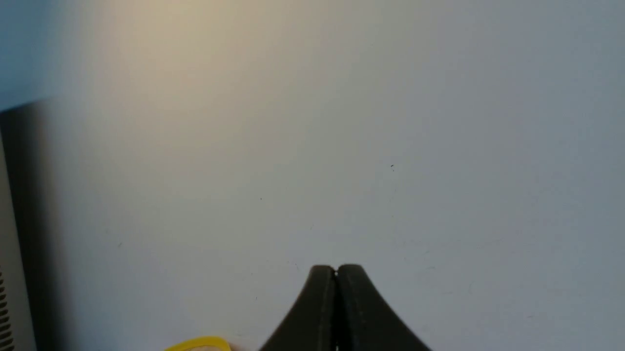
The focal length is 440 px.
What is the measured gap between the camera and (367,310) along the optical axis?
88mm
